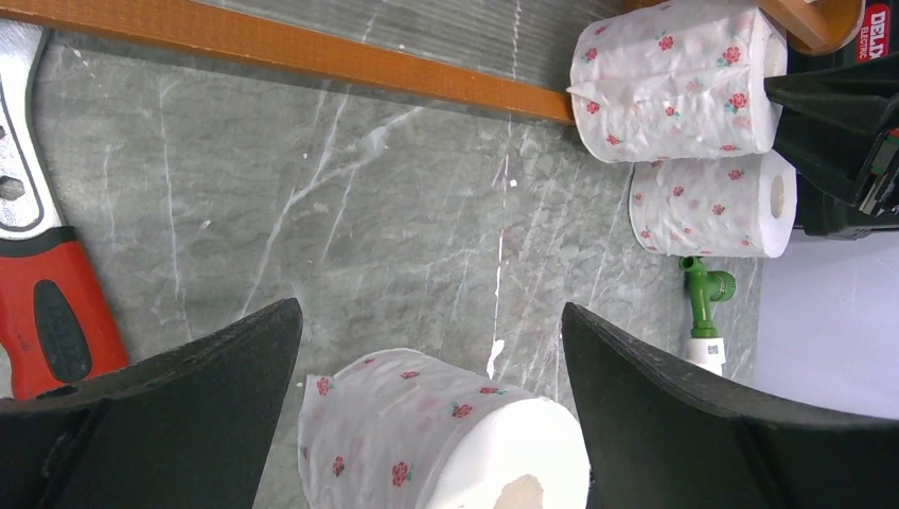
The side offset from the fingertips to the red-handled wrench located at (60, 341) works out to 144 mm to the left.
